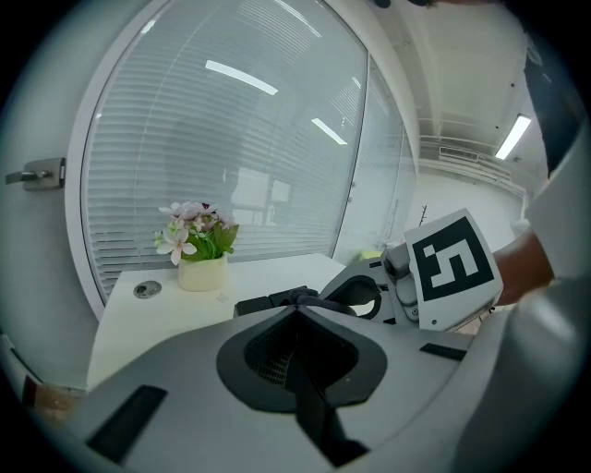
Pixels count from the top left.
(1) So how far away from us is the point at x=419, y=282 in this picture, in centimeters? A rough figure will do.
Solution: 9 centimeters from the camera.
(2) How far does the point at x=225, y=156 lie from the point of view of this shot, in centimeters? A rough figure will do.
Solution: Estimated at 35 centimeters.
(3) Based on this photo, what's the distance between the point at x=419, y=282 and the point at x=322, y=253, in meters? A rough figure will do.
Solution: Best guess: 0.71 meters.
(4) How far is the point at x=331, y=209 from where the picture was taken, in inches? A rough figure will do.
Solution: It's about 28 inches away.
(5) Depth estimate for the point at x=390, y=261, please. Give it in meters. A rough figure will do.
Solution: I'd say 0.12 meters.
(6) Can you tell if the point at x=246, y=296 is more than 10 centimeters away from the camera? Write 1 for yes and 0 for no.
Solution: 1
